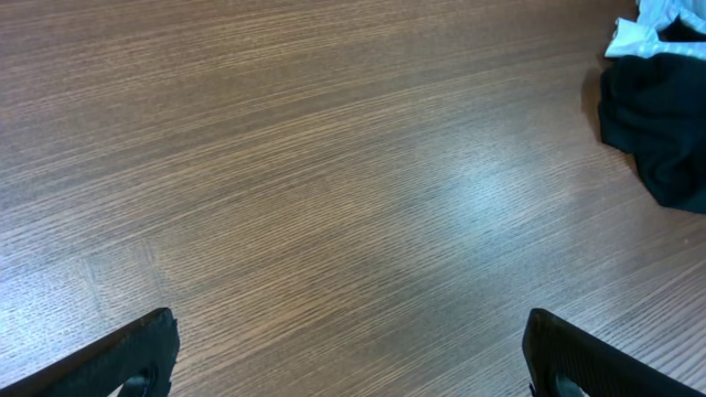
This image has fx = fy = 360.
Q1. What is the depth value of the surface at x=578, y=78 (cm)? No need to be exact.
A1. 39

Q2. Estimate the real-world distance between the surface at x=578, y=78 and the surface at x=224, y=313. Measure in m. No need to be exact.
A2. 0.42

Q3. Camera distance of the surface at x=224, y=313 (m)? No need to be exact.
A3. 0.25

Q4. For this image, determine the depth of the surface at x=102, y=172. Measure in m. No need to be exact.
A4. 0.24

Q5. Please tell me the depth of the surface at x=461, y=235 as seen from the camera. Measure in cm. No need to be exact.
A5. 31

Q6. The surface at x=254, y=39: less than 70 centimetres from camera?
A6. Yes.

